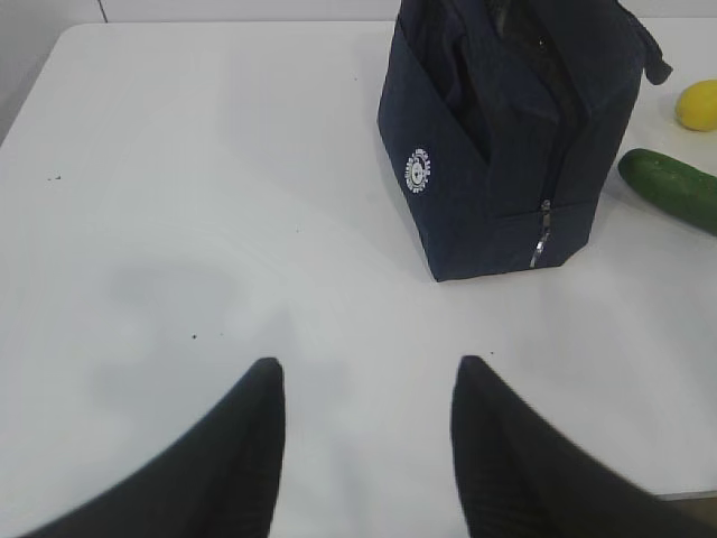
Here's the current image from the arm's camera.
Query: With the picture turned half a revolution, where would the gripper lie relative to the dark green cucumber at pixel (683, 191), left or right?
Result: Right.
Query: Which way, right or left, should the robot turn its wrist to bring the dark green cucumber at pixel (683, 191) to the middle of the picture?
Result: Right.
